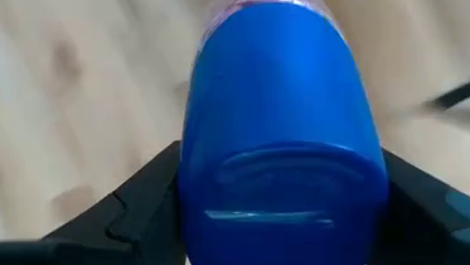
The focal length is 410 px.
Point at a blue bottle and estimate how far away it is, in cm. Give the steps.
Position in the image: (282, 179)
Endpoints: (182, 148), (379, 145)
Size in the image = sqrt((379 - 182)^2 + (148 - 145)^2) = 197 px
Physical size ≈ 3.8 cm
Depth = focal length * physical size / size in the image = 410 * 3.8 / 197 = 7.9 cm
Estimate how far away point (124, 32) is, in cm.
33.9
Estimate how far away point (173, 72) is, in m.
0.341
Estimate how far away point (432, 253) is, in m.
0.064
